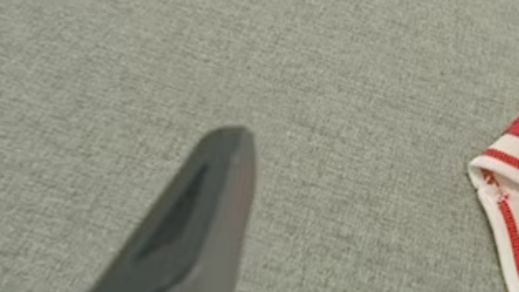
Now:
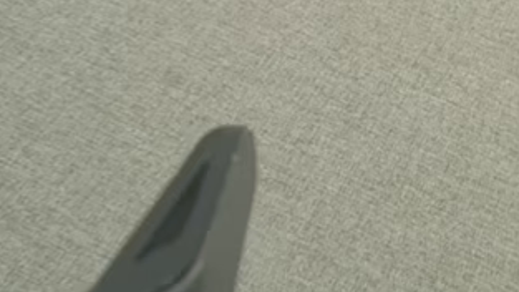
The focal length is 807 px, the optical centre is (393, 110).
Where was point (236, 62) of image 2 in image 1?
out of view
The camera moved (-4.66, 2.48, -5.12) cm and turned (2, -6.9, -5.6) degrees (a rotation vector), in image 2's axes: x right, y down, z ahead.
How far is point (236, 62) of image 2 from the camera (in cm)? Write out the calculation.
In image 1: out of view, so can't triangulate
Estimated depth ≈ 28.1 cm
